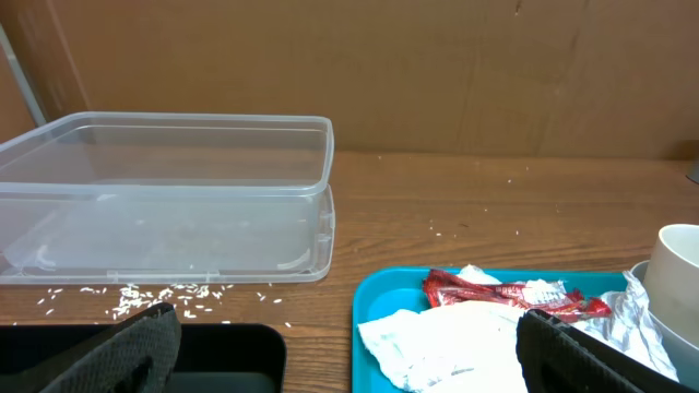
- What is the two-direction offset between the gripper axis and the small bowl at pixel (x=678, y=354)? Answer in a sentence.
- To line the gripper up with the small bowl at pixel (x=678, y=354) in its own frame, it should move 22.4 cm right and 12.9 cm down.
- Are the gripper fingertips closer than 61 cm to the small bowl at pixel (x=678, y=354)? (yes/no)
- Yes.
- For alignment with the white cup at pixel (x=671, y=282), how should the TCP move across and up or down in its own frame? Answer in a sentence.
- To line the gripper up with the white cup at pixel (x=671, y=282) in its own frame, it should move 22.7 cm right and 9.1 cm down.
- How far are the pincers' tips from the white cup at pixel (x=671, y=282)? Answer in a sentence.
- The gap from the gripper tips to the white cup at pixel (x=671, y=282) is around 27.5 cm.
